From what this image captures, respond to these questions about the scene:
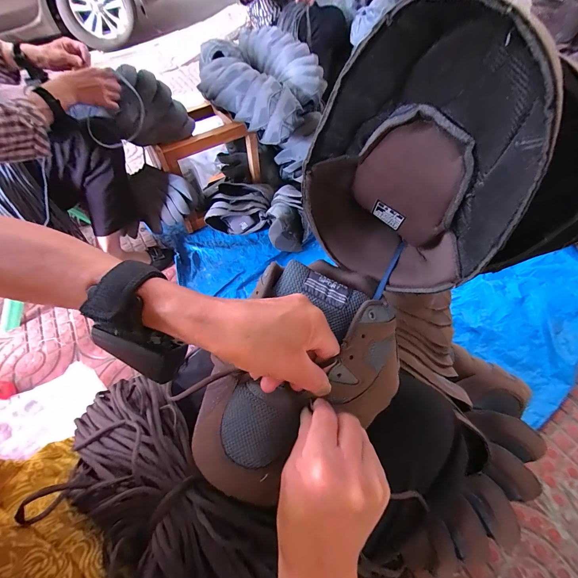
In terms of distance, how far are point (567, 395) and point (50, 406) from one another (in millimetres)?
1236

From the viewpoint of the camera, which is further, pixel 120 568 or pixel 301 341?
pixel 120 568

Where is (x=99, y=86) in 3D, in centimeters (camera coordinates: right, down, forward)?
(-41.9, -44.8, 66.3)

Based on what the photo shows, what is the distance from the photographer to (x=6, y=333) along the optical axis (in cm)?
87.0

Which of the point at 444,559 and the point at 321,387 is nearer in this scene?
the point at 321,387

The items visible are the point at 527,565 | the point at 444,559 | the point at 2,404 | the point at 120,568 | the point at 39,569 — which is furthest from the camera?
the point at 2,404

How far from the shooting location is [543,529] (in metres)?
0.579

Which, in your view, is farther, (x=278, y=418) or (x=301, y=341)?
(x=278, y=418)

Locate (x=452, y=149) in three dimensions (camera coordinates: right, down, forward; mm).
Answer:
(101, -86, 186)

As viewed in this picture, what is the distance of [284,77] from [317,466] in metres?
1.012

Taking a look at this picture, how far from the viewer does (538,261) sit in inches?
36.67

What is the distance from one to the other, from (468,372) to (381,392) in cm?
33.8

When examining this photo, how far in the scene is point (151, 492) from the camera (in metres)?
0.266

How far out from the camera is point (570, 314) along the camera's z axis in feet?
2.665

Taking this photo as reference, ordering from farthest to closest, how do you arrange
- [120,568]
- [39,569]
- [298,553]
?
[120,568]
[39,569]
[298,553]

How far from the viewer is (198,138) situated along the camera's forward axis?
89.2 cm

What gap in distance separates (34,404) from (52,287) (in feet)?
2.476

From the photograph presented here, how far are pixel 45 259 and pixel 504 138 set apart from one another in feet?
0.888

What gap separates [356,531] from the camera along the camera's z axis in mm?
183

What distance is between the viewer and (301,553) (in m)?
0.184

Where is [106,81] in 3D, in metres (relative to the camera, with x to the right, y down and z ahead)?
(-0.402, -0.457, 0.661)

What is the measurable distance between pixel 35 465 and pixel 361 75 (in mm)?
439

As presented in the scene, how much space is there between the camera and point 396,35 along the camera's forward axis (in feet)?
0.496
